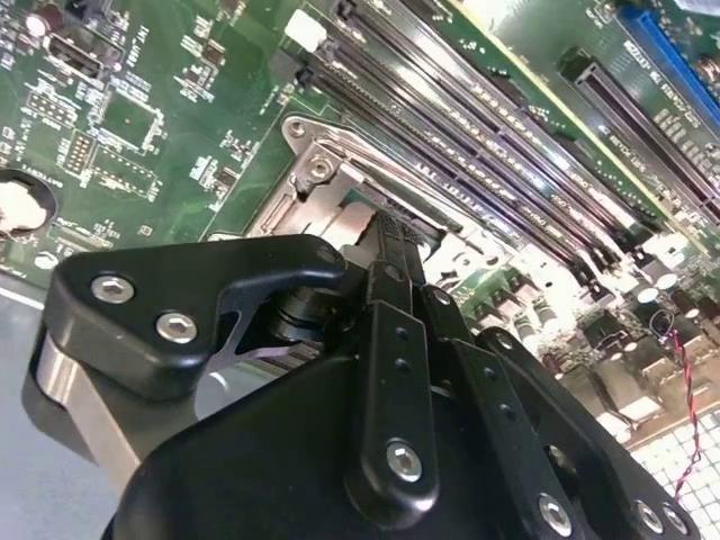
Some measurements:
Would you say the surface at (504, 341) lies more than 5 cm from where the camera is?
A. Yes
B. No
A
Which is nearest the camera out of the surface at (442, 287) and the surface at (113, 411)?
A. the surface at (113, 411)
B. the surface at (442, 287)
A
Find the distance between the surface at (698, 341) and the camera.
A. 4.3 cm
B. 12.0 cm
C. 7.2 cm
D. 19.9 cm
D
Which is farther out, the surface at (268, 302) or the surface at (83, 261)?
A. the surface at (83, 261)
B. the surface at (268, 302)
B
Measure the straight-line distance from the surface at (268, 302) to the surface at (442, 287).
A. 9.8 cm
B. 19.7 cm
A
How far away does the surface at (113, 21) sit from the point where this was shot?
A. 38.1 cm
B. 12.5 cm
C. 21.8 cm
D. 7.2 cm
B
